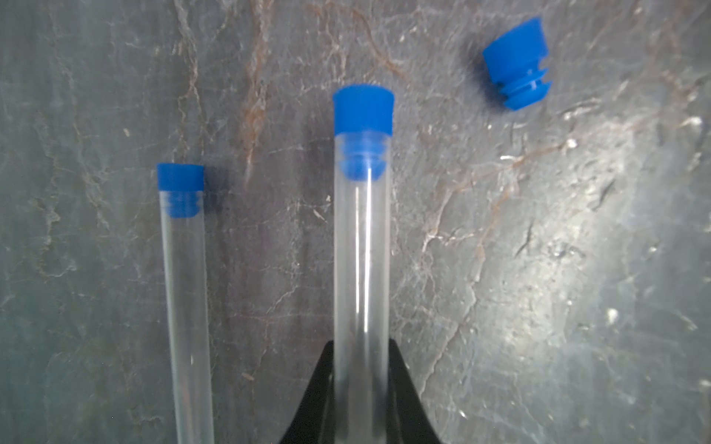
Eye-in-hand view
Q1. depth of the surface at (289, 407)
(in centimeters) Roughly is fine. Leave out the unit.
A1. 11

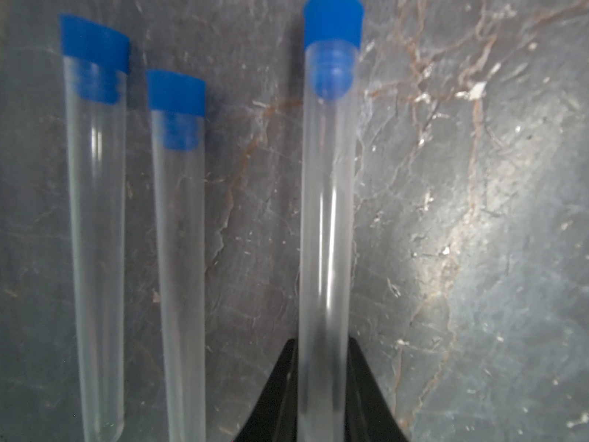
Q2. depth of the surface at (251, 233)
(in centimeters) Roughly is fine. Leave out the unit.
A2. 9

